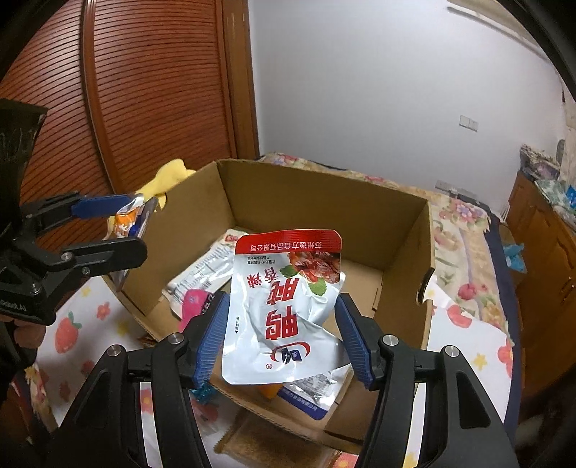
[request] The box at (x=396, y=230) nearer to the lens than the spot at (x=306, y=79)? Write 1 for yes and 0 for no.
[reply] 1
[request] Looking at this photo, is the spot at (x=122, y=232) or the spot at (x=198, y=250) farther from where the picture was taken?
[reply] the spot at (x=198, y=250)
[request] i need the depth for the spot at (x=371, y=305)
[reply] 25.3 centimetres
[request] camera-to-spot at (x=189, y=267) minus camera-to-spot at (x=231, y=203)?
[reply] -6.5 centimetres
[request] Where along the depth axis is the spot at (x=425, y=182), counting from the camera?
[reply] 163.2 centimetres
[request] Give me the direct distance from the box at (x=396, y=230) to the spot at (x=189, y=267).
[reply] 28.7 centimetres
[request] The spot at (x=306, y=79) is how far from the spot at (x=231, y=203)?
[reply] 182.9 centimetres
